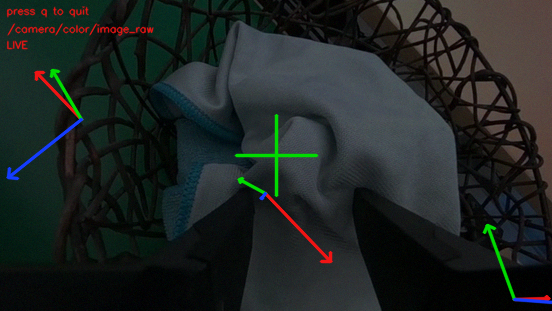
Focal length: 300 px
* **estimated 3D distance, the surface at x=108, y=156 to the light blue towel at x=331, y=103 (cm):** 16.5
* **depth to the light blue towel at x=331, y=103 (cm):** 11.3
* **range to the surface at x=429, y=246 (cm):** 6.4
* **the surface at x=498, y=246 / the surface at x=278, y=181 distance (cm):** 27.7
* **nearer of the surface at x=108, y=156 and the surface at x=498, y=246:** surface at x=108, y=156
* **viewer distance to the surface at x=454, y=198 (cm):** 11.4
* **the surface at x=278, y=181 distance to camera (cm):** 10.4
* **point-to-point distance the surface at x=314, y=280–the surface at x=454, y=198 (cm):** 6.4
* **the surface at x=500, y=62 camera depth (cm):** 46.0
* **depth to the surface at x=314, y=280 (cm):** 11.9
